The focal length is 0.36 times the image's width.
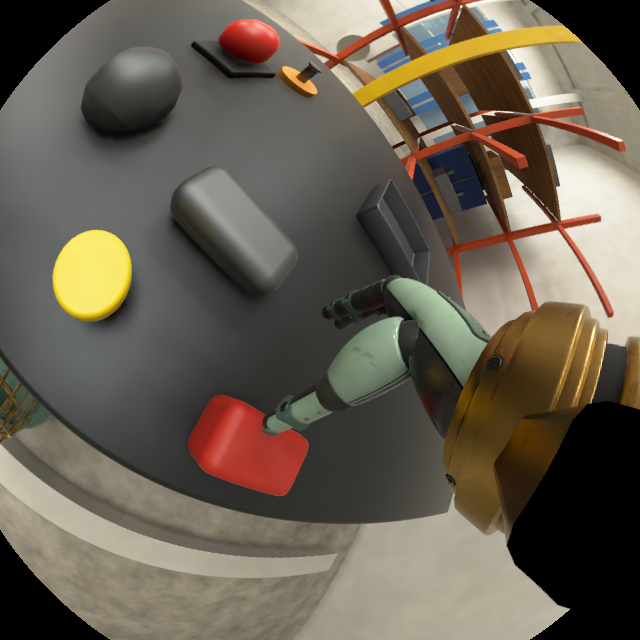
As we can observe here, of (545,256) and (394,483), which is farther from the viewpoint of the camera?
(545,256)

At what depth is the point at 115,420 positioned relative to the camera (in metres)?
0.110

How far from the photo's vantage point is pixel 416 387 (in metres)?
0.066

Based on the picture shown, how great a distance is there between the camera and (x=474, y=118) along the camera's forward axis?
3.107 meters

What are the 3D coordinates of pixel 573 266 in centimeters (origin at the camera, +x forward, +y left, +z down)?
(155.1, -315.9, -66.7)

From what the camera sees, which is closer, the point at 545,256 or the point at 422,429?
the point at 422,429

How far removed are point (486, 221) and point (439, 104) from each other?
2408 millimetres

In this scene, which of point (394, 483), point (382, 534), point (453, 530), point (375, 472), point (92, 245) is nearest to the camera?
point (92, 245)

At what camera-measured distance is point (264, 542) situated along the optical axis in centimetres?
89.7

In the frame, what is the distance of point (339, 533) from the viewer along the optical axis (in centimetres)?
132.3

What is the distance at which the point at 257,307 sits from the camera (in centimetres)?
22.0

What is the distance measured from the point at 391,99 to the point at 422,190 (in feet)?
4.976

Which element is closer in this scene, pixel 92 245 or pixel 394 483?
pixel 92 245

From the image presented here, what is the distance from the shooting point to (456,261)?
2.370 m

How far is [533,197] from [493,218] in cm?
112.4

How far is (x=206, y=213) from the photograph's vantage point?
148 millimetres

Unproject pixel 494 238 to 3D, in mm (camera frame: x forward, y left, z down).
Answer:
(2132, -2133, -996)

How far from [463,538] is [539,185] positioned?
3.920 meters

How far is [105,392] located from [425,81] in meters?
4.900

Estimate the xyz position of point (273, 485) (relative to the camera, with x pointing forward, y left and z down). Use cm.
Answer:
(13.9, 3.5, 12.4)

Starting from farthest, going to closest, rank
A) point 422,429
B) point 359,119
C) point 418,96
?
1. point 418,96
2. point 359,119
3. point 422,429

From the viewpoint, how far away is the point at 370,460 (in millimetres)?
319

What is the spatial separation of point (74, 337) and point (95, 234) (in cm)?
7.4
